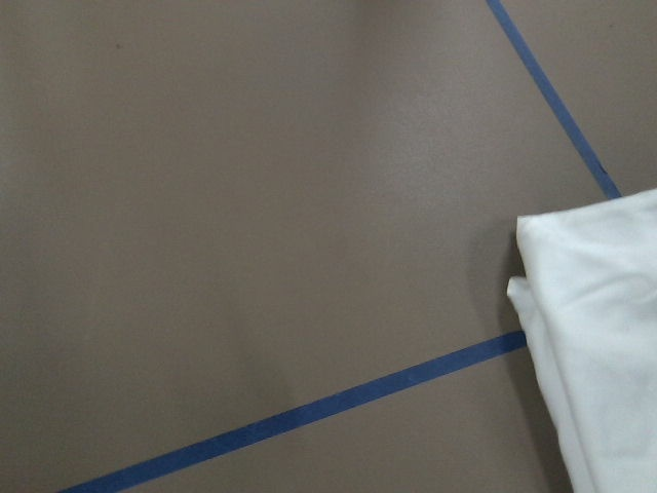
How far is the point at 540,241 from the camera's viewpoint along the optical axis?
291mm

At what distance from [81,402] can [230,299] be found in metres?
0.097

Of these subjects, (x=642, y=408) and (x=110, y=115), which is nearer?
(x=642, y=408)

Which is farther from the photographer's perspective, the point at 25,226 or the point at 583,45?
the point at 583,45

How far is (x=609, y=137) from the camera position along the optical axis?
0.318 meters

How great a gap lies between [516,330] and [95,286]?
0.249m

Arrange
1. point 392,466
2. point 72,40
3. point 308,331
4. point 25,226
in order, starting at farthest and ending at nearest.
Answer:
point 72,40 → point 25,226 → point 308,331 → point 392,466

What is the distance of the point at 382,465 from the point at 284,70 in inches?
10.35

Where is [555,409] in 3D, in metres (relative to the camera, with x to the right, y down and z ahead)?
(0.121, 0.085, 0.254)

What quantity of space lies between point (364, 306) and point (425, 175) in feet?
0.314

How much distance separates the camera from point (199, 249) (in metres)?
0.293

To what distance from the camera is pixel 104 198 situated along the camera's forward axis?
0.306 m

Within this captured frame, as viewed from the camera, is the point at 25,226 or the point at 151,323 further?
the point at 25,226

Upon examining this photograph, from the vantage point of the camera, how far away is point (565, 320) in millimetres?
271

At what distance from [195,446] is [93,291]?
11.0 centimetres

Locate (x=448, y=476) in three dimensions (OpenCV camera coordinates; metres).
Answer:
(0.062, 0.118, 0.248)

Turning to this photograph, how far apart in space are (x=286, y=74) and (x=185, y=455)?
9.93 inches

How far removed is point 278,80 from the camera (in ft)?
1.102

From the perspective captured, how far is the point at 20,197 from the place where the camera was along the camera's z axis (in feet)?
1.005

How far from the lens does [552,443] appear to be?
253 mm

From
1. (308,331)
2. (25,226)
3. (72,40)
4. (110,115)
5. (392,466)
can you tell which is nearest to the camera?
(392,466)

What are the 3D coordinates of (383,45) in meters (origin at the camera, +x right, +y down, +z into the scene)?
(0.039, -0.147, 0.345)

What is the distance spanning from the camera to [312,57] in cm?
34.2
